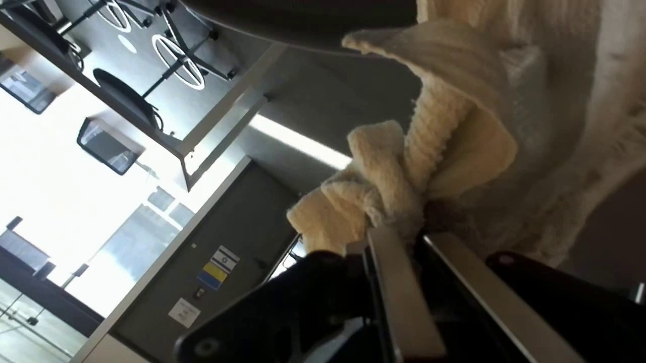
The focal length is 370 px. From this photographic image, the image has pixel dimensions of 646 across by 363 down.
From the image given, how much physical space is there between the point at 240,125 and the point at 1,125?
10.766 ft

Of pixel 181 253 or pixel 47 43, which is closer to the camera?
pixel 47 43

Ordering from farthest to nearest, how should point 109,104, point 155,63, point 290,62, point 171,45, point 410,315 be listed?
1. point 155,63
2. point 171,45
3. point 290,62
4. point 109,104
5. point 410,315

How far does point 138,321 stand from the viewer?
3696 mm

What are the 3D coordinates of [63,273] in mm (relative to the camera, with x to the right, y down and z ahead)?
(-3156, 1092, 4479)

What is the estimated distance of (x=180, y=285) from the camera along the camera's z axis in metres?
3.870

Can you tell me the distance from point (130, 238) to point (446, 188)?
533.5cm

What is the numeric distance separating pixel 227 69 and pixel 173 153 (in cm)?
137.4

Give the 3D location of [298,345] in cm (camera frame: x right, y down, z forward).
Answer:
(-0.8, 4.7, 10.8)

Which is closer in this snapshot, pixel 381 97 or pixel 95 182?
pixel 381 97

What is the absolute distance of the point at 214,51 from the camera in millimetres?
2964

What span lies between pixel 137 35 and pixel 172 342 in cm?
297.5

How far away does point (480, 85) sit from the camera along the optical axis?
0.387 feet

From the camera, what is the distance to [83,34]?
402.3 centimetres

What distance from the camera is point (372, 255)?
120 millimetres

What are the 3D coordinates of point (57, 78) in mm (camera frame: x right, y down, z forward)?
(-1577, -618, 2188)

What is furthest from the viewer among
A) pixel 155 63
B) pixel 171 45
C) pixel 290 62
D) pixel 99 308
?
pixel 99 308

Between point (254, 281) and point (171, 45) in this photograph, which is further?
point (254, 281)

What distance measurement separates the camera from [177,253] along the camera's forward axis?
3.926m

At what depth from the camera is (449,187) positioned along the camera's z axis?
138 millimetres

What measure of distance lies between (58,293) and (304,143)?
3690 millimetres

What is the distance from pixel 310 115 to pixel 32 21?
5.870 ft

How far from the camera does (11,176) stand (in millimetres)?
4329
